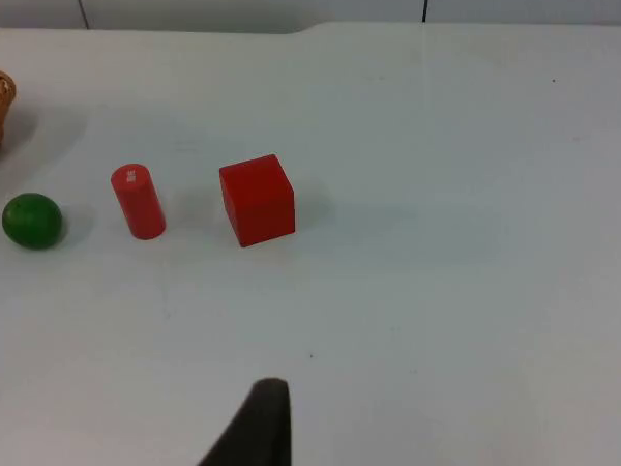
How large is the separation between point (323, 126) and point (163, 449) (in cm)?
34.4

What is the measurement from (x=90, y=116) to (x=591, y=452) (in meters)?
0.526

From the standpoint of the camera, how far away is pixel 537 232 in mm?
523

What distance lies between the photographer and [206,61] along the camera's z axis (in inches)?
27.53

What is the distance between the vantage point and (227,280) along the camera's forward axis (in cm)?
49.3

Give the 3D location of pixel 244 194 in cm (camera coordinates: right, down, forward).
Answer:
(-5.0, -3.0, 48.5)

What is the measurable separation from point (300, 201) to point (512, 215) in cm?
18.1

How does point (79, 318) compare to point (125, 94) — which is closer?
point (79, 318)

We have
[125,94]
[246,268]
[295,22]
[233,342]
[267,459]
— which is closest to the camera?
[267,459]

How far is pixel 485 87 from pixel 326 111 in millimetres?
170

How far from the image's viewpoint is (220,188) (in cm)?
56.3

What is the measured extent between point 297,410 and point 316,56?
16.78 inches

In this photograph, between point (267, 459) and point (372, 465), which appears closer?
point (267, 459)

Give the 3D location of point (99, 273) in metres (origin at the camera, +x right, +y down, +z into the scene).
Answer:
(-0.165, 0.032, 0.499)

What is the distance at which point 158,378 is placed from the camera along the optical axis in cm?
43.5

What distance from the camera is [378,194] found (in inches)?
21.91

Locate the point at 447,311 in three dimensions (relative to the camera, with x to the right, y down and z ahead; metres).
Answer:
(0.103, 0.059, 0.470)

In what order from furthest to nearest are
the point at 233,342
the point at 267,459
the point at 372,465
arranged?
the point at 233,342
the point at 372,465
the point at 267,459

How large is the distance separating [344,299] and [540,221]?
0.613 ft

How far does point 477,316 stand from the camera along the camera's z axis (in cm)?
46.7

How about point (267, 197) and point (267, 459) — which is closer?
point (267, 459)

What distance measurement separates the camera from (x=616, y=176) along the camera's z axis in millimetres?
568

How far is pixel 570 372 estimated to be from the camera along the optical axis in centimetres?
43.5
